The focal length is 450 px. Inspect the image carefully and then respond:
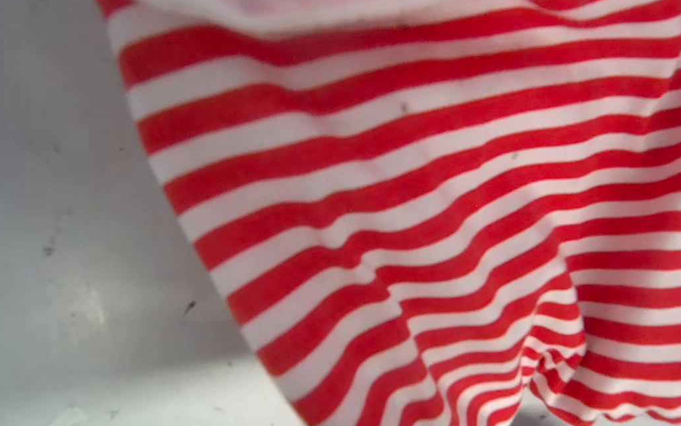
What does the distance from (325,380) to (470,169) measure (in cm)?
5.7

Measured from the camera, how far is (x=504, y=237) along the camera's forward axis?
11.4 centimetres

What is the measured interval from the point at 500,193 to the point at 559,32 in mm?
37

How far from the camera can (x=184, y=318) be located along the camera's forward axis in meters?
0.118

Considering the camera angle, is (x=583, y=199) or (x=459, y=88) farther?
(x=583, y=199)

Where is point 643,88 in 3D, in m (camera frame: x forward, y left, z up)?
(0.110, -0.080, 0.031)

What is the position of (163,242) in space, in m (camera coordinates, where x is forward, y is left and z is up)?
(0.112, 0.041, -0.007)

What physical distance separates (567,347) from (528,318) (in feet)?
0.071

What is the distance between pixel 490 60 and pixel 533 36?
0.012 metres

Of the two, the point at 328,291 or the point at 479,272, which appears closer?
the point at 328,291

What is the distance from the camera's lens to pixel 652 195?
0.116m

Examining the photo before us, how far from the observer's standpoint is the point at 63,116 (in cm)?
10.1

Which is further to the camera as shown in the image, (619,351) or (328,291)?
(619,351)

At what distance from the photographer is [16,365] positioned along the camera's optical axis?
0.364 ft

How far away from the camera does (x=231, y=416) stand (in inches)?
5.02

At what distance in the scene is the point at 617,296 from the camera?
12.2 cm

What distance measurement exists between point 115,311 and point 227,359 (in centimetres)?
2.9

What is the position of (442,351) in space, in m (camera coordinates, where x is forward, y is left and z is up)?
(0.111, -0.027, -0.034)

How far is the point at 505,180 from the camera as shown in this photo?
0.364ft

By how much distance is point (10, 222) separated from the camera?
10.4 centimetres
